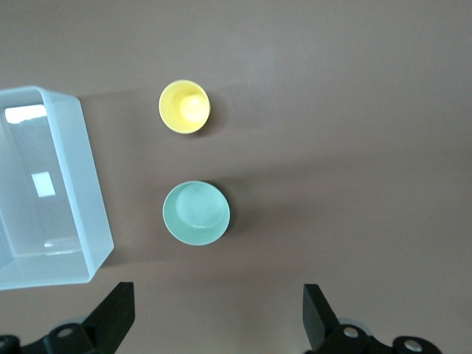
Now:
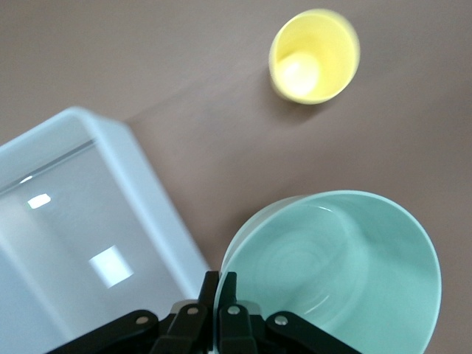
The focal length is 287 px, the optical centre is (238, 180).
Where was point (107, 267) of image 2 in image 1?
[41, 183]
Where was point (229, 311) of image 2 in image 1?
on the gripper
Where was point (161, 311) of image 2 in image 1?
[67, 223]
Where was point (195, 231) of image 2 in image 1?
[103, 181]
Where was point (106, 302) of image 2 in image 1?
[34, 205]
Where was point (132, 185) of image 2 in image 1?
[60, 139]
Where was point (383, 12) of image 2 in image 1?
[256, 89]
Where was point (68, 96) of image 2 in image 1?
[48, 67]
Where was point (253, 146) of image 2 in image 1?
[154, 141]
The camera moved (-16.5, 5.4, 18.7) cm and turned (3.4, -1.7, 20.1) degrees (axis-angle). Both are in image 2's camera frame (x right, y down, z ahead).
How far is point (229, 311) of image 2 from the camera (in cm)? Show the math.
Same point in image 1: it moves with the camera, so can't triangulate
Depth ≈ 11.7 cm
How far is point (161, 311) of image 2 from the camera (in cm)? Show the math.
Same point in image 1: (67, 223)
Lens distortion: small
Corrected for the turn = (67, 223) rotated by (-3.4, 1.7, -20.1) degrees = (103, 294)
Disparity in x = 103 - 161 = -58 px
Pixels from centre = 103 - 238 = -135 px
Depth = (focal length · move right - pixels from centre · move ahead) / disparity = (287 · (-16.5) - (-135) · 18.7) / (-58) = (-4735.5 - (-2524.5)) / (-58) = -2211 / (-58) = 38.1 cm
